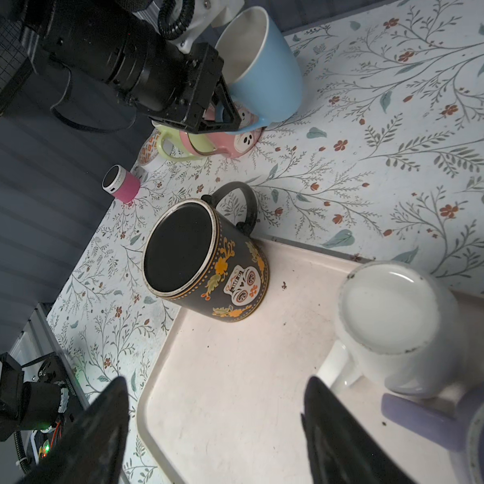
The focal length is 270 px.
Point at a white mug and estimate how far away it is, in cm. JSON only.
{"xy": [401, 343], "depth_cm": 14.5}
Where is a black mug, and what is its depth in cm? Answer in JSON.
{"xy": [204, 266], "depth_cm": 24.3}
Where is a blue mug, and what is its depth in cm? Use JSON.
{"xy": [261, 69], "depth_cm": 28.6}
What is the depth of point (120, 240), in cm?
57.7
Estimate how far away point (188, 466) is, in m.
0.291
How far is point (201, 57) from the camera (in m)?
0.235
